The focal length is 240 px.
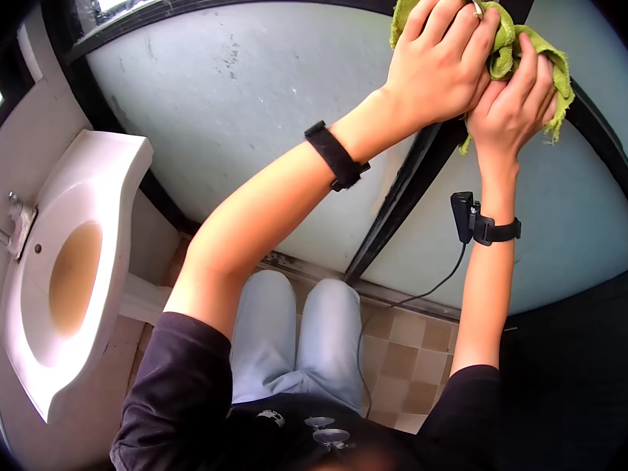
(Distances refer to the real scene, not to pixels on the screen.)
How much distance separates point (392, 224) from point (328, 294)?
0.961ft

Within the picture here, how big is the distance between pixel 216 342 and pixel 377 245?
1.368 ft

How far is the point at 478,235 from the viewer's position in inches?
9.65

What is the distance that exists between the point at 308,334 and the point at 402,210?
410 millimetres

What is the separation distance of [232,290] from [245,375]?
370 mm

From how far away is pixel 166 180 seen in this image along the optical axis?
26.64 inches

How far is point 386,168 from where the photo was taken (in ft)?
1.238

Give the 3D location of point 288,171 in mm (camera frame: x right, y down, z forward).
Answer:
(-24, -60, 219)

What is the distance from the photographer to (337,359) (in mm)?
540

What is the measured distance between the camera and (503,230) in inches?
8.64

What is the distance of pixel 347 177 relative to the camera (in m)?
0.217

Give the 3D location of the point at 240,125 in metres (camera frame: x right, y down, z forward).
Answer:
(-0.131, -0.199, 0.386)

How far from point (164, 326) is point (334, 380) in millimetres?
463

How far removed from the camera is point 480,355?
0.745 feet

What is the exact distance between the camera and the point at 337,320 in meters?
0.591

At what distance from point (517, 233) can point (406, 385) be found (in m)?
0.894

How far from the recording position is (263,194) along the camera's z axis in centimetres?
22.1

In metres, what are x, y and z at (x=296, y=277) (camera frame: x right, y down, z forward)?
(-0.070, 0.167, 0.941)
